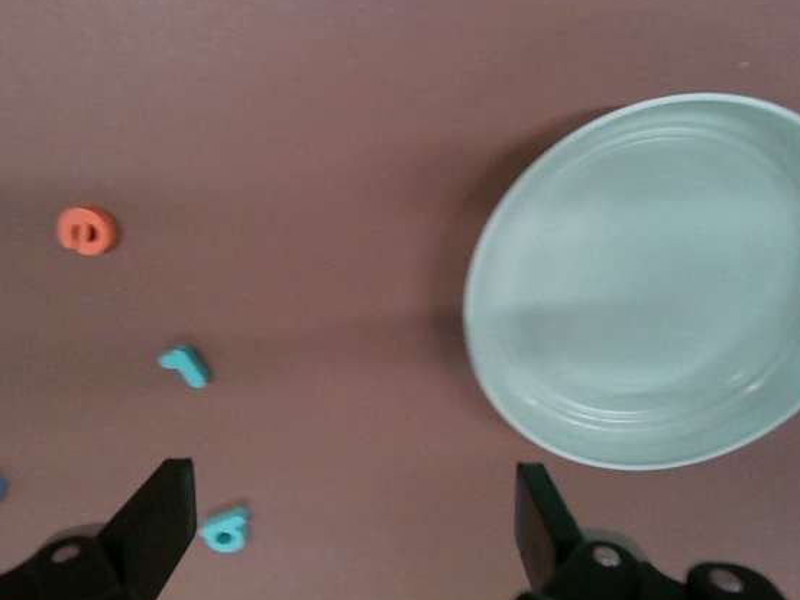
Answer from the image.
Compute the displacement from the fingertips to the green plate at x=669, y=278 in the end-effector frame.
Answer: 15.3 cm to the right, 4.2 cm up and 13.0 cm forward in the gripper frame.
